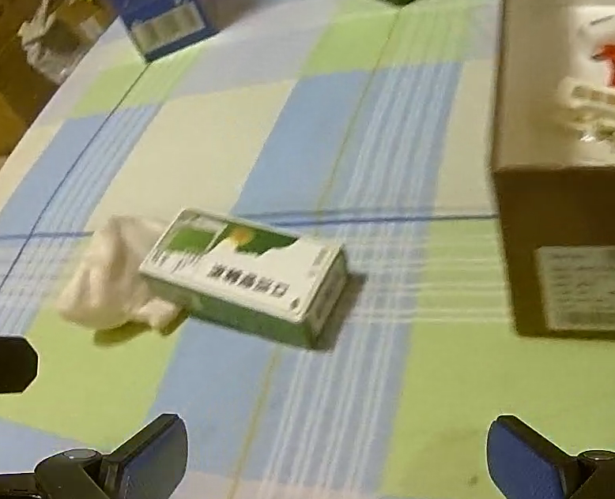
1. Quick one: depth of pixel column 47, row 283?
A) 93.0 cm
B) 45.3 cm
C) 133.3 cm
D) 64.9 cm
B) 45.3 cm
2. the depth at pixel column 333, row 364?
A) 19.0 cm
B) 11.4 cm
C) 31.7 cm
C) 31.7 cm
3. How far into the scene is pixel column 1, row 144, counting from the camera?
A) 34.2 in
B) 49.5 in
B) 49.5 in
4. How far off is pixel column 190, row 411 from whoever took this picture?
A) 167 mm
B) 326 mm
B) 326 mm
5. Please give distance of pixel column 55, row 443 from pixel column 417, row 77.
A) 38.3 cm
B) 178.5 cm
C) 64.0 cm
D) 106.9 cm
A) 38.3 cm
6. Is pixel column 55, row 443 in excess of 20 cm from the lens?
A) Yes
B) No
A) Yes
